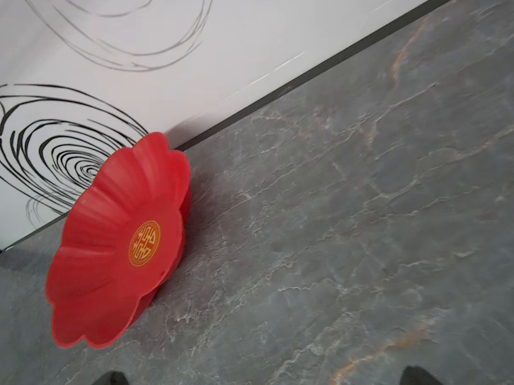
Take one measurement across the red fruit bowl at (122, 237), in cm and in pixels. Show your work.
Physical size ≈ 24.3 cm
Edge pixels: (53, 335), (184, 154)
Apparent size = sqrt((184 - 53)^2 + (335 - 154)^2) = 223 px
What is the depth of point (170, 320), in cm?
31.5
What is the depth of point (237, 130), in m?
0.374
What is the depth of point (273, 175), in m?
0.314
